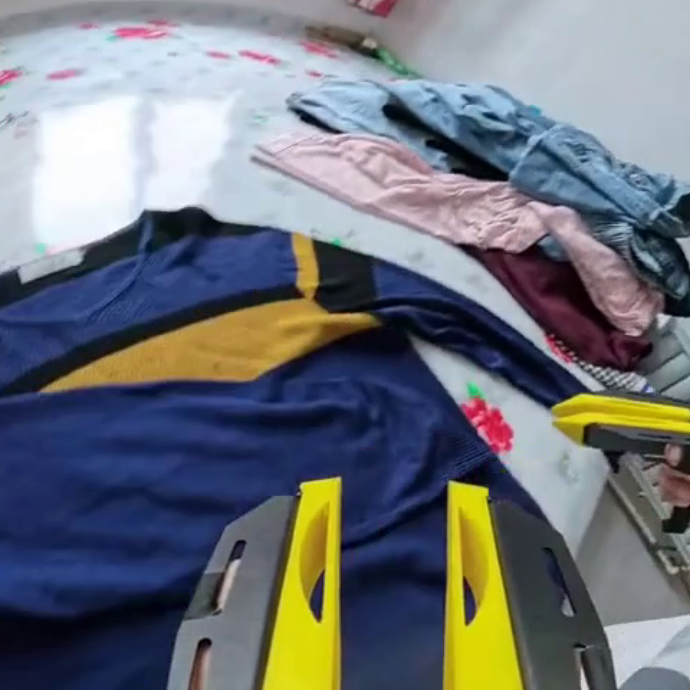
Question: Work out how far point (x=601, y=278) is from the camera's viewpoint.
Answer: That's 0.780 m.

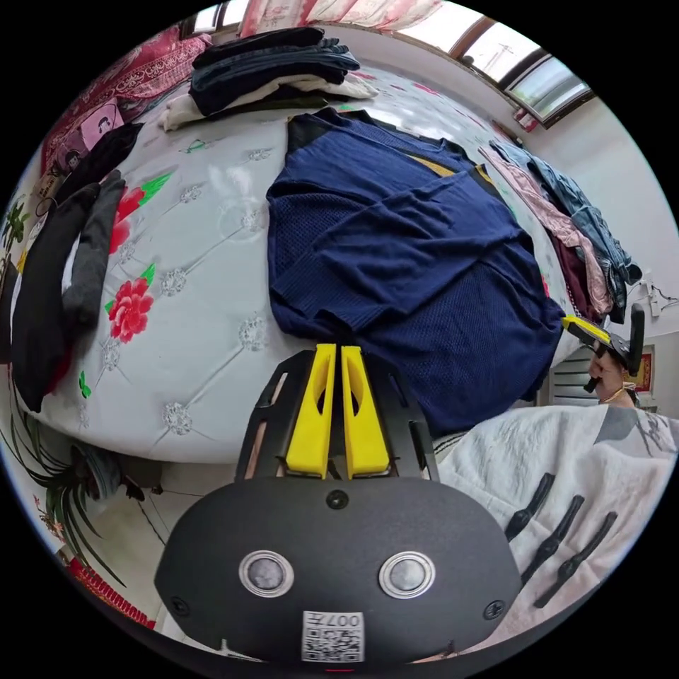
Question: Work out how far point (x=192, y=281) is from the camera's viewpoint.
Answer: That's 0.193 m.

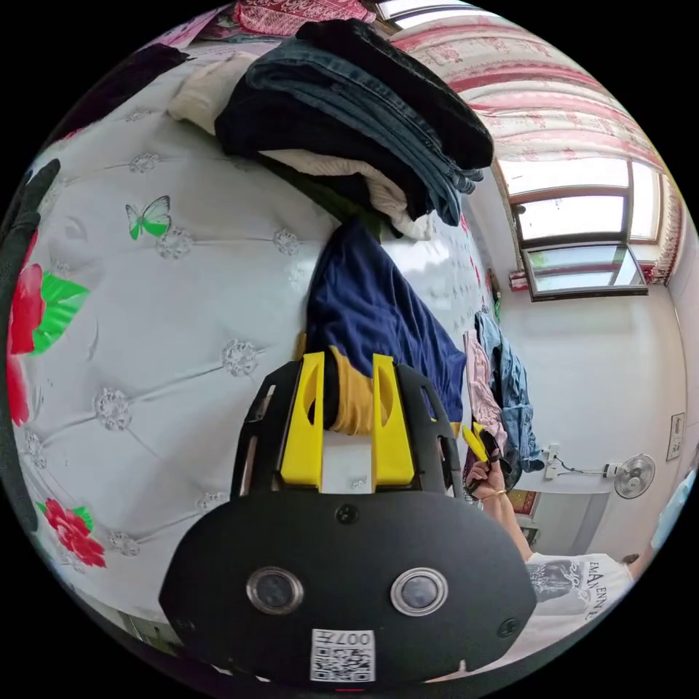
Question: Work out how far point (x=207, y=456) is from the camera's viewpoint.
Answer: That's 0.152 m.

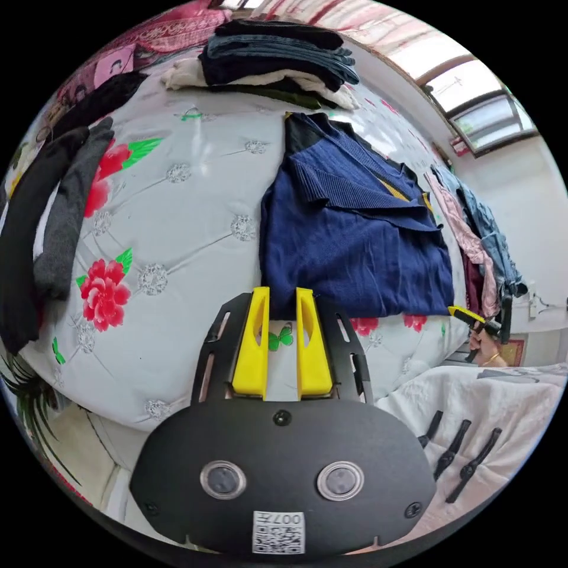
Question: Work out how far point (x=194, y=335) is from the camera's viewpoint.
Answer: That's 0.166 m.

